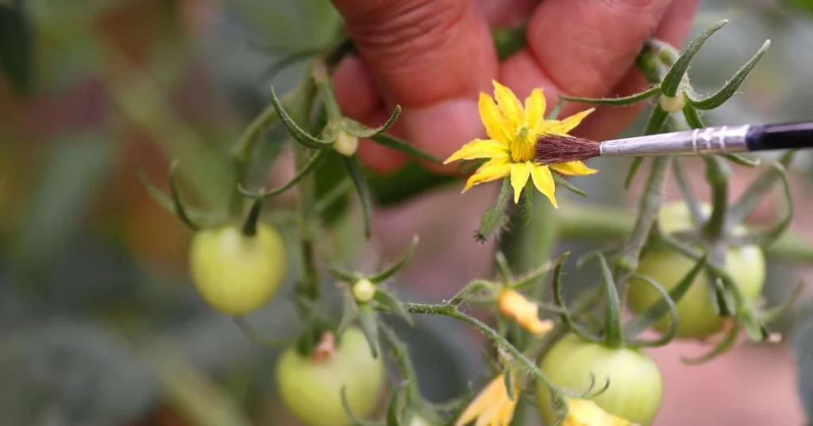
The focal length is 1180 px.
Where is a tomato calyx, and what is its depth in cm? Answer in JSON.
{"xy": [613, 310], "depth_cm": 18.7}
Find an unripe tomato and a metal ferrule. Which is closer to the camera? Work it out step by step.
Unripe tomato: pixel (698, 292), depth ≈ 20.8 cm
Metal ferrule: pixel (680, 142), depth ≈ 16.7 cm
Comparison: 16.7 < 20.8
Answer: metal ferrule
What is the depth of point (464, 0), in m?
0.201
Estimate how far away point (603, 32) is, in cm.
20.0
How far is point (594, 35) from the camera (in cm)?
20.2
